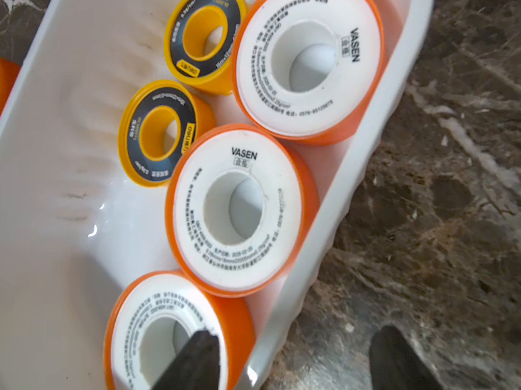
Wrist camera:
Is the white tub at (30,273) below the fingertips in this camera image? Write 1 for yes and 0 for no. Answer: 0
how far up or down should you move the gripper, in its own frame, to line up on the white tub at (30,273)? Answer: down 57 mm
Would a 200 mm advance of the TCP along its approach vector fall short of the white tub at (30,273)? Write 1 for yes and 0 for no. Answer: 0
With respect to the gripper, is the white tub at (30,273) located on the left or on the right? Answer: left
